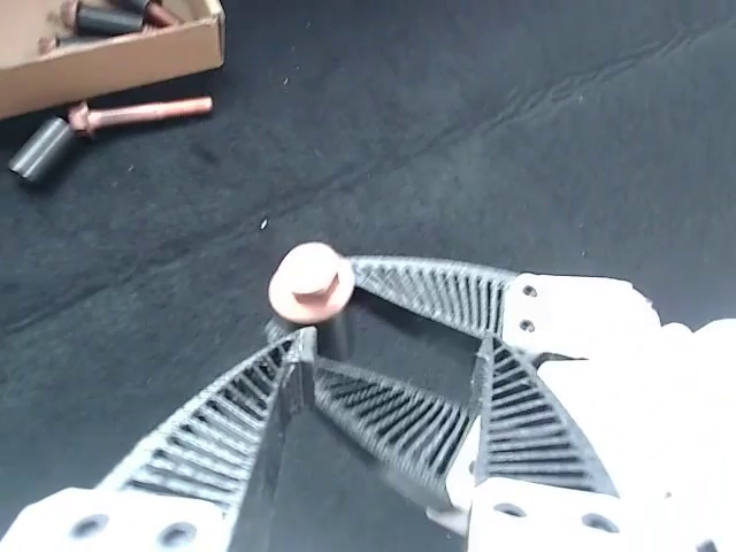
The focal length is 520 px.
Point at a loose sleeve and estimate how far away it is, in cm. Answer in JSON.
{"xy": [43, 148], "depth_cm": 27.4}
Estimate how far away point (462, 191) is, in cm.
32.7
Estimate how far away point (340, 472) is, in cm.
25.5
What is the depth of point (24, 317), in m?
0.255
